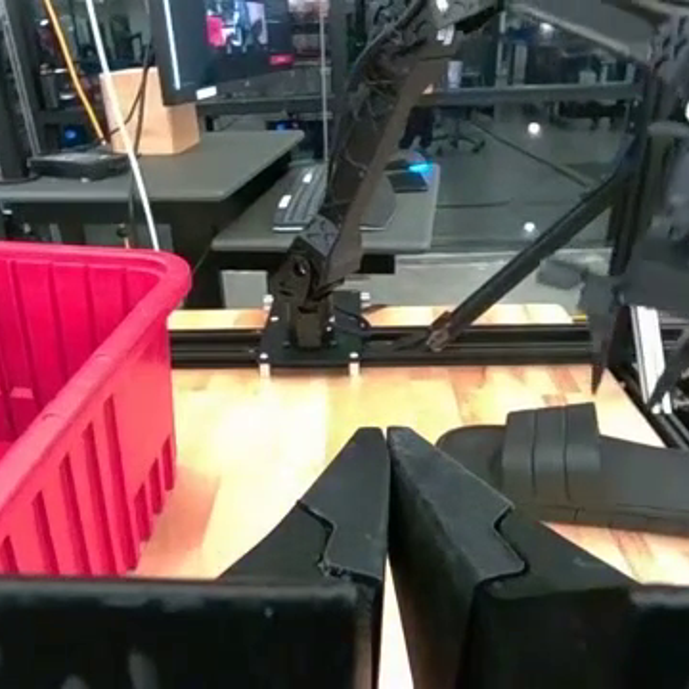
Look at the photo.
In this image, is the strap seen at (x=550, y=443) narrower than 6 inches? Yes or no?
Yes
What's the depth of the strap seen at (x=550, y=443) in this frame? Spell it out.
Twenty inches
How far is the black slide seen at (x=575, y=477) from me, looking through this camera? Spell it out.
Nineteen inches
